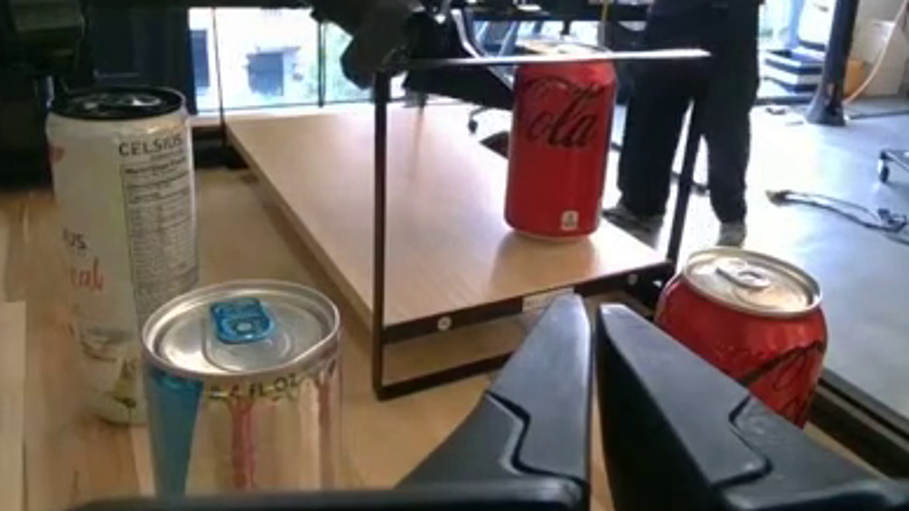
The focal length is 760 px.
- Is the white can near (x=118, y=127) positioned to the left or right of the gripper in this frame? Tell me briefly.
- Going by the photo, left.
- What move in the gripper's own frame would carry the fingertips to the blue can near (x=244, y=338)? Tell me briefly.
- It's 9.0cm left, 5.2cm down and 8.4cm forward.
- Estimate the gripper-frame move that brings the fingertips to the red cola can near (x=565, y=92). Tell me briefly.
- The gripper should go 0.6cm right, 4.2cm down and 34.8cm forward.
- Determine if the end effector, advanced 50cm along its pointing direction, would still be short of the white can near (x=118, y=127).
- No.
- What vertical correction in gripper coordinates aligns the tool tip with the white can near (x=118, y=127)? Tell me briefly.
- Move the gripper 2.6cm down.
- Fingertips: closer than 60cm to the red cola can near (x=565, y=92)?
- Yes.
